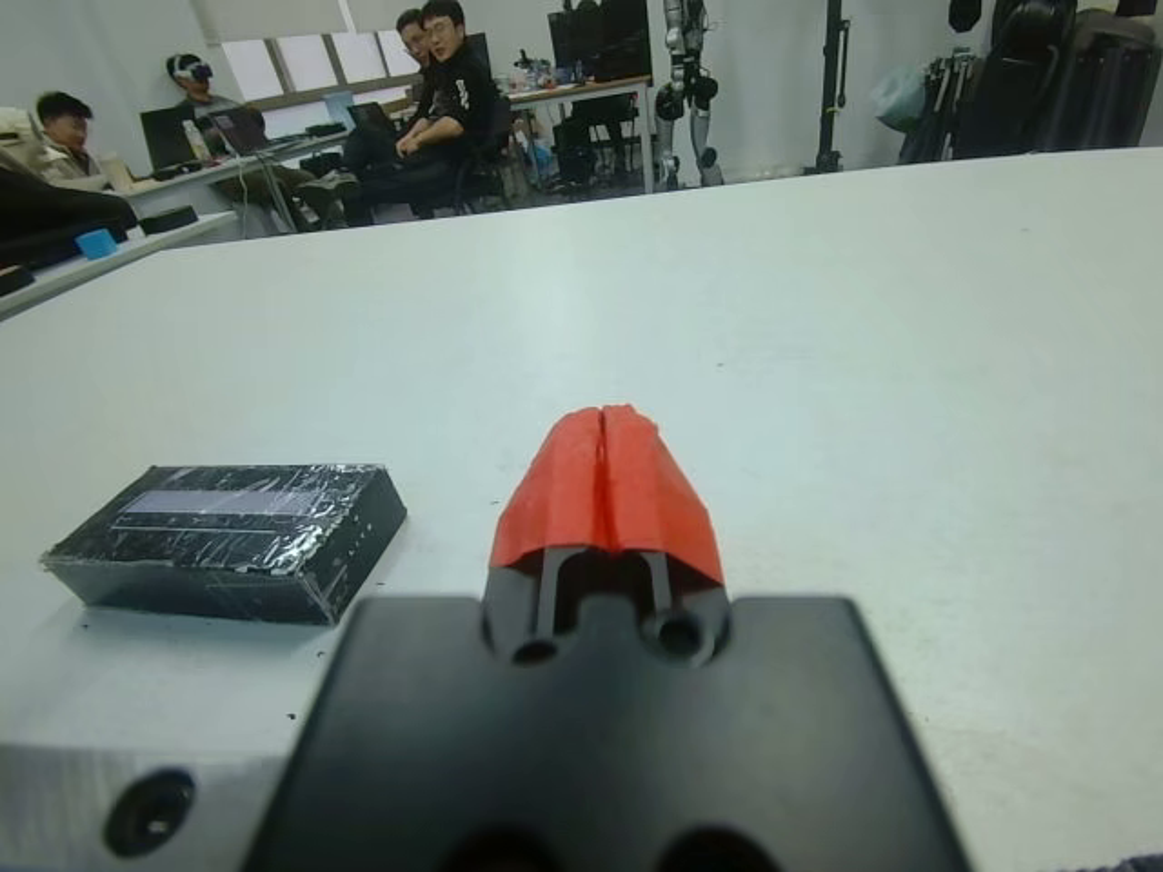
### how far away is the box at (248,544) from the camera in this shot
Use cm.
17.6 cm or so.

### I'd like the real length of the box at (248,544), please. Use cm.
11.5 cm or so.

